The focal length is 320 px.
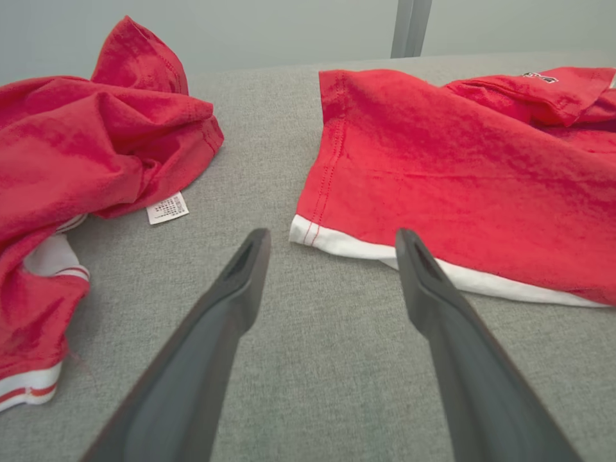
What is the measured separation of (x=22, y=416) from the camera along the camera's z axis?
0.156 meters

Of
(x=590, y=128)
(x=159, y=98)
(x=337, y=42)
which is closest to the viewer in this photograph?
(x=159, y=98)

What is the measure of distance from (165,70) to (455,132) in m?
0.216

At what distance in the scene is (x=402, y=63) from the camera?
0.386m

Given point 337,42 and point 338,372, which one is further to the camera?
point 337,42

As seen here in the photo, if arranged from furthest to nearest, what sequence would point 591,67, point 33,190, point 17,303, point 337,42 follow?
1. point 337,42
2. point 591,67
3. point 33,190
4. point 17,303

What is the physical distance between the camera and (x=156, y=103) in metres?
0.210

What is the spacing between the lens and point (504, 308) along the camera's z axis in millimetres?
178

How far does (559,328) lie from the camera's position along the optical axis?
171 mm

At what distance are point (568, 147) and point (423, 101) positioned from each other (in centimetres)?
9.2

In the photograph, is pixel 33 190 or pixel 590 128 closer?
pixel 33 190

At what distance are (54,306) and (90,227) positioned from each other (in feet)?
0.274

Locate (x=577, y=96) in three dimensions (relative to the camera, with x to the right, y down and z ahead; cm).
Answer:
(20.0, -10.0, 21.5)

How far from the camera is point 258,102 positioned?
320mm

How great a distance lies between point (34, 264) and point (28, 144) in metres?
0.073

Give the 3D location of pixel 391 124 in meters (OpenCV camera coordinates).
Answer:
(0.059, -0.075, 0.217)

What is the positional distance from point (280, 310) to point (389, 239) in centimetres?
7.8

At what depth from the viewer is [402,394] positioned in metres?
0.158

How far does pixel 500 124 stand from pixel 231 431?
23.1 cm

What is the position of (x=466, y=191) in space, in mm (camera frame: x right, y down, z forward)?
(106, -26, 204)

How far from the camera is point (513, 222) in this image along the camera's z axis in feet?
0.632

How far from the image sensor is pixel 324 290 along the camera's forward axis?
18.8 centimetres

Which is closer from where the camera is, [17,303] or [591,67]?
[17,303]
